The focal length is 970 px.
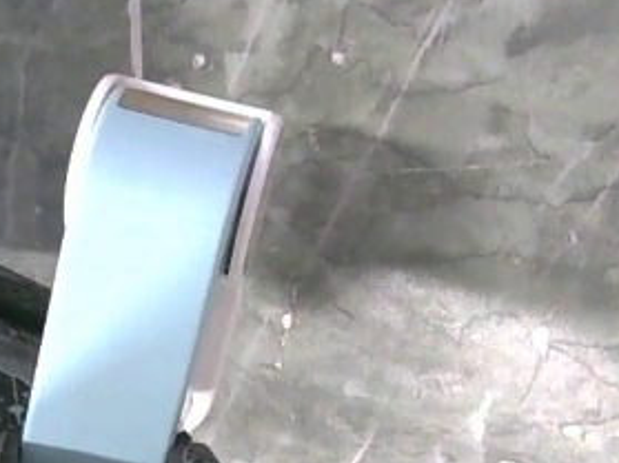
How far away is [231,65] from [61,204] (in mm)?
59

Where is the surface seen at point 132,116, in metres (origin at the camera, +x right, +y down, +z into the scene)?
(-0.025, -0.016, 0.132)

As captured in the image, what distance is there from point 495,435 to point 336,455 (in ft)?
0.117

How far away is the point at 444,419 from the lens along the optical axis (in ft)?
0.606

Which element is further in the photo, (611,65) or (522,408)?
(522,408)

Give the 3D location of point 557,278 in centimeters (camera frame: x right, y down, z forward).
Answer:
(3.9, 0.8, 16.5)

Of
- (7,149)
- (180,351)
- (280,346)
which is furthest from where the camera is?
(7,149)

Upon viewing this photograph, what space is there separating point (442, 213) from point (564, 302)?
0.081ft

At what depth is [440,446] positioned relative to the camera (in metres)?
0.187

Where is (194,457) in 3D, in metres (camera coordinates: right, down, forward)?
(-0.016, 0.031, 0.130)

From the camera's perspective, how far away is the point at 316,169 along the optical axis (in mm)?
181

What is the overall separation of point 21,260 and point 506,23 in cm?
12.9

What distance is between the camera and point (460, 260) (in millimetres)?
173

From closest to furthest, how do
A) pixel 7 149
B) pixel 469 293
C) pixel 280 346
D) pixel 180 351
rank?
pixel 180 351 → pixel 469 293 → pixel 280 346 → pixel 7 149

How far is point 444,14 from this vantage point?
16.0 cm

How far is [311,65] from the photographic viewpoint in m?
0.174

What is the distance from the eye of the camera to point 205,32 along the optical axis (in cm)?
18.3

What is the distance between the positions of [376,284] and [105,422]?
0.066 meters

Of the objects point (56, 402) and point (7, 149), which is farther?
point (7, 149)

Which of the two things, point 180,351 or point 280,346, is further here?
point 280,346

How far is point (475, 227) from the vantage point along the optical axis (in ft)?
0.556

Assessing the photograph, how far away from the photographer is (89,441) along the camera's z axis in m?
0.133
